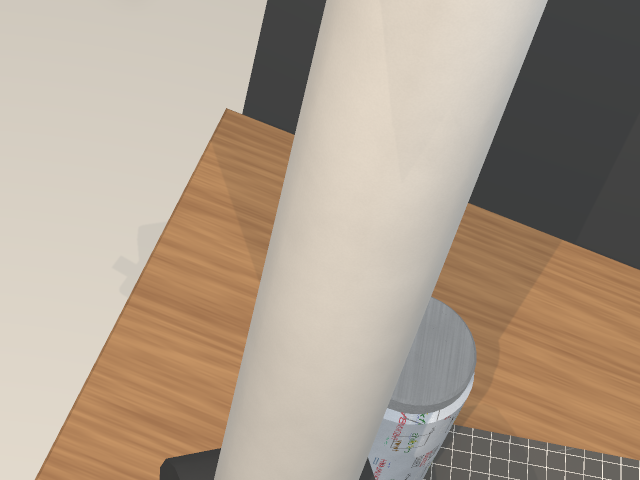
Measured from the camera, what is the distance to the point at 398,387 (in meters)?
0.90

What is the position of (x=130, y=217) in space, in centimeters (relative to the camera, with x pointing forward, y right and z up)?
(197.5, -24.5, 2.9)

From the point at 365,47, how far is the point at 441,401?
1.509 feet

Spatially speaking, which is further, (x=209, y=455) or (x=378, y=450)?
(x=378, y=450)

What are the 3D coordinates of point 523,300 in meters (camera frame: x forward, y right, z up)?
(1.133, 0.151, -0.045)

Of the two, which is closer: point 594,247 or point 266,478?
point 266,478

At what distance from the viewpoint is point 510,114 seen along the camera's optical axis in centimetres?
126.0

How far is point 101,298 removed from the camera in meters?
1.90

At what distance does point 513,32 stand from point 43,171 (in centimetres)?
158.0

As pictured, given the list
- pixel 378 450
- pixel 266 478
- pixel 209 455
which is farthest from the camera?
pixel 378 450

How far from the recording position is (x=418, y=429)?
0.92m

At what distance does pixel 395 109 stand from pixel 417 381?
440 mm

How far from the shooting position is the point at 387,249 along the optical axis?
1.795 feet

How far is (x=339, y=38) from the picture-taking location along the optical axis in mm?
487

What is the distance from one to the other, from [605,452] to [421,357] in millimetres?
222

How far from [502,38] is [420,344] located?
1.551ft

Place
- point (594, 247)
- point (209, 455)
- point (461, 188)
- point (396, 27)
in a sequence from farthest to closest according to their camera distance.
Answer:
1. point (594, 247)
2. point (209, 455)
3. point (461, 188)
4. point (396, 27)

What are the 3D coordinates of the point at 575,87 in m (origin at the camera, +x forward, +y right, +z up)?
(1.212, 0.203, 0.121)

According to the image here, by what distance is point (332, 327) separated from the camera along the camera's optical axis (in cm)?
58.8

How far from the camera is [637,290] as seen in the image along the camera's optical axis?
1.16 meters

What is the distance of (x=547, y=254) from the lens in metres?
1.16

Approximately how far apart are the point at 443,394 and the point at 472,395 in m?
0.18

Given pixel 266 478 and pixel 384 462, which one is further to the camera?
pixel 384 462
